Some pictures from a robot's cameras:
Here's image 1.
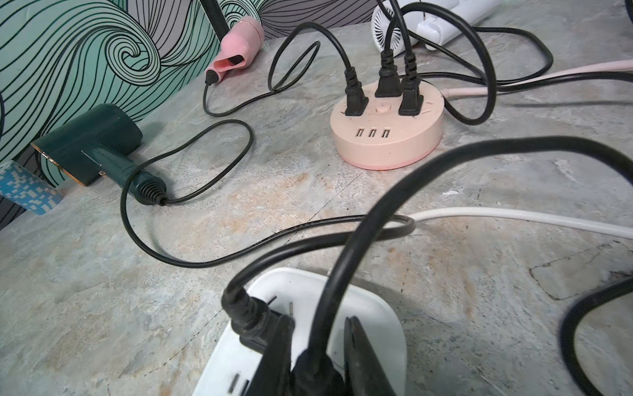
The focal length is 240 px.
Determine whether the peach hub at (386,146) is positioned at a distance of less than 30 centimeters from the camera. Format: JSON {"value": true}
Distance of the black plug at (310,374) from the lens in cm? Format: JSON {"value_cm": 6.7}
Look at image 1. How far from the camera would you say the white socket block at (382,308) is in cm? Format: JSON {"value_cm": 12.3}
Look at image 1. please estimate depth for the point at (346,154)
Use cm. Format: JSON {"value_cm": 23.2}
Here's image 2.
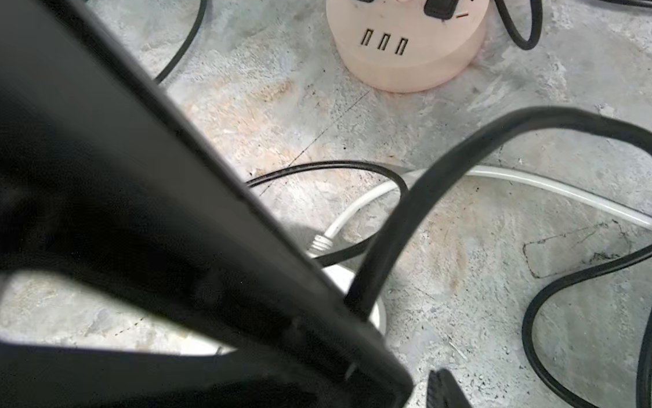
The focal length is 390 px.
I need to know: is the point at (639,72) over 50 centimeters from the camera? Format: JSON {"value": false}
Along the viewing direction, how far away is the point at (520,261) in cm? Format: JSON {"value_cm": 21.4}
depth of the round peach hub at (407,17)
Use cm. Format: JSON {"value_cm": 23.8}
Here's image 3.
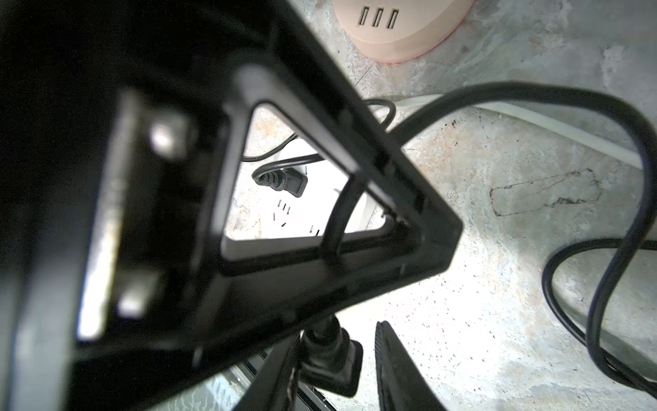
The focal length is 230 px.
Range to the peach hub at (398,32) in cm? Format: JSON {"value_cm": 16.3}
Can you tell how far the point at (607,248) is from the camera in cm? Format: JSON {"value_cm": 13.7}
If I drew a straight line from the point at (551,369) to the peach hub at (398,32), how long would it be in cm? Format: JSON {"value_cm": 23.5}
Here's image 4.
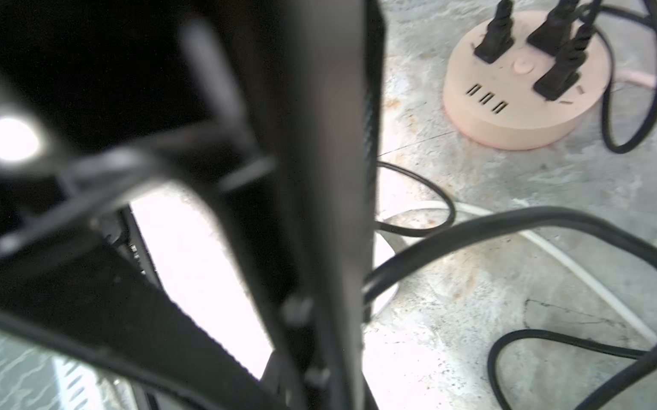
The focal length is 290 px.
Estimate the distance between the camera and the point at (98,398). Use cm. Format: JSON {"value_cm": 23.9}
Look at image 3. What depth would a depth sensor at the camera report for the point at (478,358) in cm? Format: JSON {"value_cm": 17.1}
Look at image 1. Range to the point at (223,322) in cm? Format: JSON {"value_cm": 17.5}
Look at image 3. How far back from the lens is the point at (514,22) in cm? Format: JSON {"value_cm": 15.5}
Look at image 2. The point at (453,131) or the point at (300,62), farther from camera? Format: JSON {"value": "point at (300,62)"}
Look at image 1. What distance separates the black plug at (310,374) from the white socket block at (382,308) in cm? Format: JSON {"value_cm": 6.6}
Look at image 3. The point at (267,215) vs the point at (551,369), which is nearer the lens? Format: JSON {"value": "point at (551,369)"}
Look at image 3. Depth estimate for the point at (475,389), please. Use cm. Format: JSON {"value_cm": 17.2}
